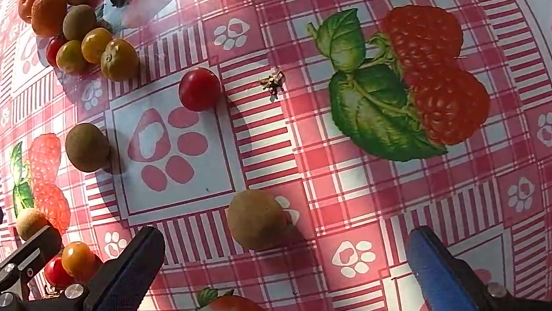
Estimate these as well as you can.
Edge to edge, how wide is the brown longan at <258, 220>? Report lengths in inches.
Approx. 0.9 inches.
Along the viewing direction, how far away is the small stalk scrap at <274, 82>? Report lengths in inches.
Approx. 5.1 inches.
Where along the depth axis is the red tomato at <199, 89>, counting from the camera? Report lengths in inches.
Approx. 4.8 inches.
